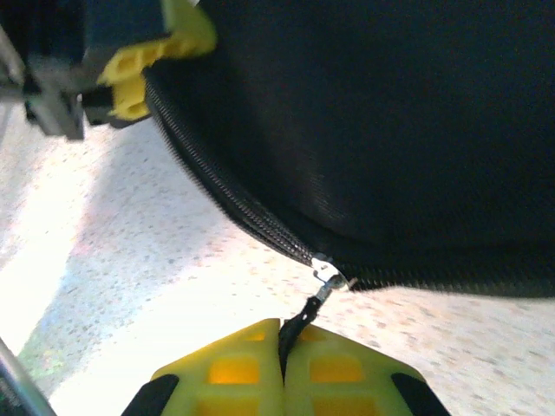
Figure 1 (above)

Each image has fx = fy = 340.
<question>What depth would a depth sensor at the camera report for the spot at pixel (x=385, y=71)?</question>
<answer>0.176 metres</answer>
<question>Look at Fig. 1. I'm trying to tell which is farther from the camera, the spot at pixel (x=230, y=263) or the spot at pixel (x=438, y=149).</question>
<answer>the spot at pixel (x=230, y=263)</answer>
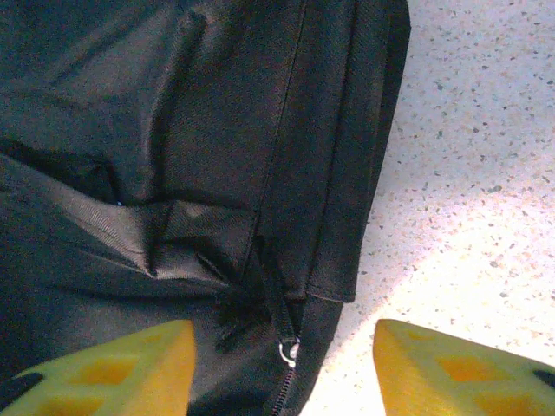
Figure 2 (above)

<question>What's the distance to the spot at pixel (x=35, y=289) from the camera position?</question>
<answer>0.229 metres</answer>
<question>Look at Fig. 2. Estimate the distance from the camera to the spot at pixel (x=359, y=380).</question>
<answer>0.207 metres</answer>
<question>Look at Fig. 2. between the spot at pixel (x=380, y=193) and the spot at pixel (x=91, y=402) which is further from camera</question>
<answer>the spot at pixel (x=380, y=193)</answer>
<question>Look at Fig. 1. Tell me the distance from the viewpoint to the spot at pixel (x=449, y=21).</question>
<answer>0.166 metres</answer>
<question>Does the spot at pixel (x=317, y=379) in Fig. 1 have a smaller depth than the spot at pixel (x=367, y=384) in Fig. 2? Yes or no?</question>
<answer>yes</answer>
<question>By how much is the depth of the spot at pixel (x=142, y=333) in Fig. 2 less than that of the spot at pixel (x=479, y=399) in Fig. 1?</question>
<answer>0.092 metres</answer>
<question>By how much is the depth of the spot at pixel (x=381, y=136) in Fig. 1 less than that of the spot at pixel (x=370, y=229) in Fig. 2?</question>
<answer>0.054 metres</answer>
